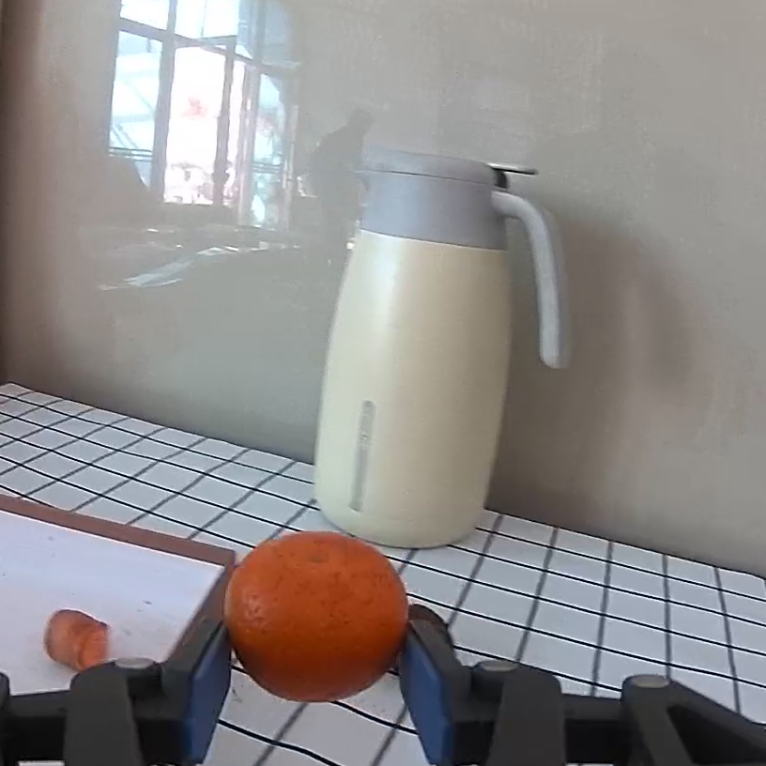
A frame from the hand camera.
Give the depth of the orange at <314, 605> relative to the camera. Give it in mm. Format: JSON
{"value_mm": 134}
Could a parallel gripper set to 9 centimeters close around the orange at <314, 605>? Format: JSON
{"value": true}
